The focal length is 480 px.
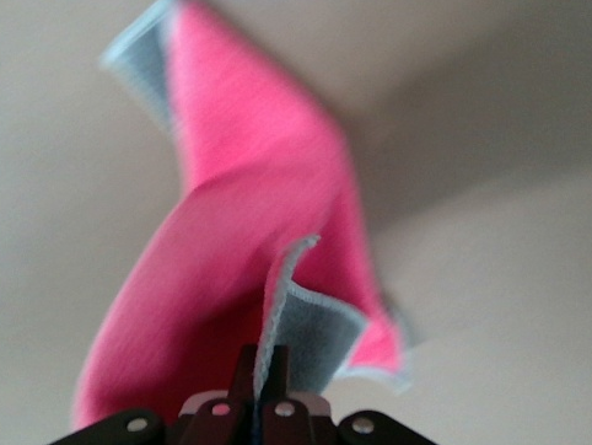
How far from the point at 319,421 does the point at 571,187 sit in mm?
156

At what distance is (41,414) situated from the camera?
35.0cm

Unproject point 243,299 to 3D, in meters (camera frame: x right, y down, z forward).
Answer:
(-0.020, 0.029, 0.182)

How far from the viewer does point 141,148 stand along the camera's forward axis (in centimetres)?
21.0

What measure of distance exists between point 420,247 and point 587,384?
0.152 m

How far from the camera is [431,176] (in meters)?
0.207

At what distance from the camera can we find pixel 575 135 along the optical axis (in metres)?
0.191

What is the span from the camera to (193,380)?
167 millimetres

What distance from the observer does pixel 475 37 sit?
0.171 meters

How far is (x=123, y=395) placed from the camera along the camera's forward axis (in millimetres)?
157

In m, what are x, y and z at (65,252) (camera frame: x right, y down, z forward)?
(-0.121, 0.016, 0.251)

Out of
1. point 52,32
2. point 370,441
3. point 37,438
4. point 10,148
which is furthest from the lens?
point 37,438

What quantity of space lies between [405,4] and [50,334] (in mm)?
271

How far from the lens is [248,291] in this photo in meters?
0.183

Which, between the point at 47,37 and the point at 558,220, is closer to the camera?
the point at 47,37

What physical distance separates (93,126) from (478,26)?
16.1 centimetres

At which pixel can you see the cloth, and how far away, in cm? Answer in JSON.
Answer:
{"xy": [240, 261], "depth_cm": 18.3}

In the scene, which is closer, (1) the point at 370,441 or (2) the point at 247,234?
(1) the point at 370,441
